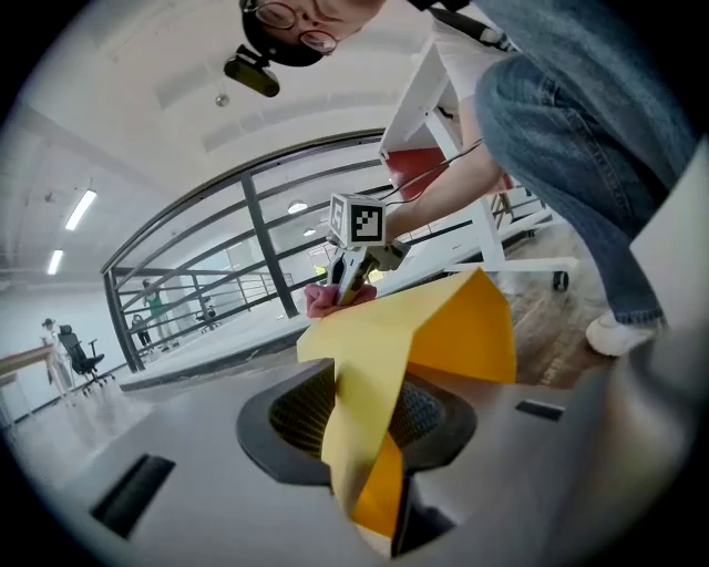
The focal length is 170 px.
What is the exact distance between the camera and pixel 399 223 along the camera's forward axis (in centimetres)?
29.4

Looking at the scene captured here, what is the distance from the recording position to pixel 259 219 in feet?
2.547

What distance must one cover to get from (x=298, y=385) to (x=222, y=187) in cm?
114.9

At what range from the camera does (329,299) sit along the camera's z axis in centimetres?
28.4

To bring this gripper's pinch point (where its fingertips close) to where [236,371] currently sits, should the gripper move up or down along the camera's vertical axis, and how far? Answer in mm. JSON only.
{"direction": "down", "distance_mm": 350}

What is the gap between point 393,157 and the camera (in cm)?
74.3

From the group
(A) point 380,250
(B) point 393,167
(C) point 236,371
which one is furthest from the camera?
(B) point 393,167

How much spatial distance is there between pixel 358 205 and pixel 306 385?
210mm

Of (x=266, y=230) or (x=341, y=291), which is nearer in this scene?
(x=341, y=291)

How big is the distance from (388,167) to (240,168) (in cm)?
80.1

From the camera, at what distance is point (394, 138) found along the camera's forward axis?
647 millimetres

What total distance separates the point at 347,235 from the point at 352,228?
12mm

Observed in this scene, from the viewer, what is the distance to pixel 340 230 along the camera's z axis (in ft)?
0.782

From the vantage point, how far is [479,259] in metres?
0.836

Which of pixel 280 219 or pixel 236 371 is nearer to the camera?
pixel 236 371

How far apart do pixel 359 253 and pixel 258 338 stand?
69.7 cm

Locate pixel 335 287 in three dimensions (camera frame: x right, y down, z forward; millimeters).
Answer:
(-35, 15, 297)

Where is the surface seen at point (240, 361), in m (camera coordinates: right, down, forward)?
(-0.531, 0.388, 0.647)

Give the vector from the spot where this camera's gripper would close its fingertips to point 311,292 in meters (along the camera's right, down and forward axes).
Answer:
(-0.080, -0.030, 0.164)

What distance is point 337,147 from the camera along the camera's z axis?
2.777 feet

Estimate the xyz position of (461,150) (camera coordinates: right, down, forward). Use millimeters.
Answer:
(377, -456, 445)

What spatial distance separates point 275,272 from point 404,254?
0.697 meters

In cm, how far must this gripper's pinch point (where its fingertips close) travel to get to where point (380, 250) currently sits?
17.5

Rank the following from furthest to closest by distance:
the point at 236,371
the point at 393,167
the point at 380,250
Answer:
the point at 393,167, the point at 236,371, the point at 380,250

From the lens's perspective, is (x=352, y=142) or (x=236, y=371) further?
(x=352, y=142)

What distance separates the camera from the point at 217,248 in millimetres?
754

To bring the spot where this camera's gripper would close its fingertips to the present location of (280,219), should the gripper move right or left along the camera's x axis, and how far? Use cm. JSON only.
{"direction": "left", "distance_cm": 38.9}
